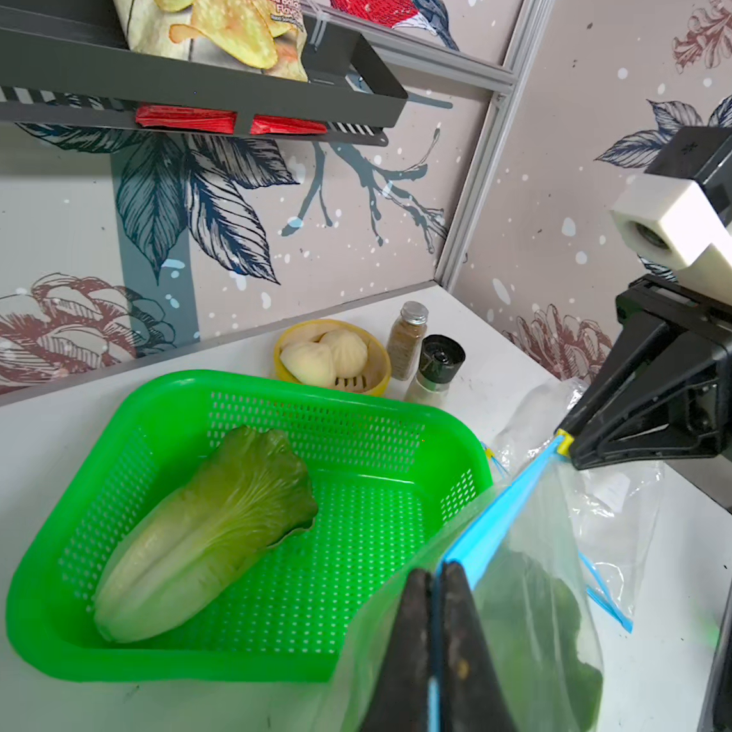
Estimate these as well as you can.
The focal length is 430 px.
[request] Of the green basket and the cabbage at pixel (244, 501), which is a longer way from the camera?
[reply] The green basket
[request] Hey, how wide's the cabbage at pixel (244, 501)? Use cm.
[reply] 9 cm
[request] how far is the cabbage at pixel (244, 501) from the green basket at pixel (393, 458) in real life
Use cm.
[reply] 21 cm
